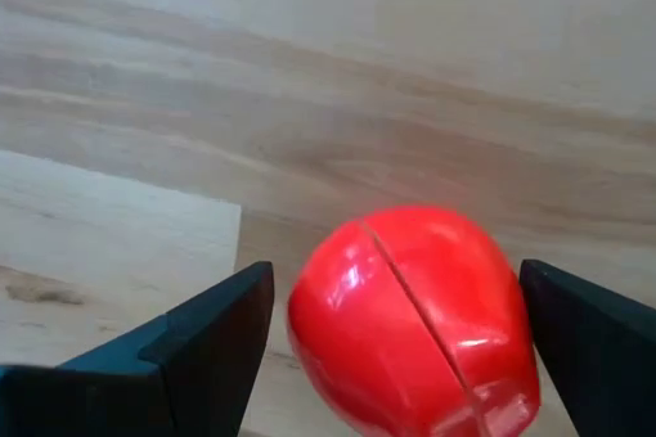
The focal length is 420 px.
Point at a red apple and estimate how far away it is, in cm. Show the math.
Location: (412, 315)
Opposite edges: (288, 321), (528, 321)
Size in the image = 528 - 288 = 240 px
Physical size ≈ 5.3 cm
Distance from the camera = focal length * physical size / size in the image = 420 * 5.3 / 240 = 9.3 cm
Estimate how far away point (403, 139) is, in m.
0.125
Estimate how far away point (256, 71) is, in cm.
12.4
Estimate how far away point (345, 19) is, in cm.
11.8
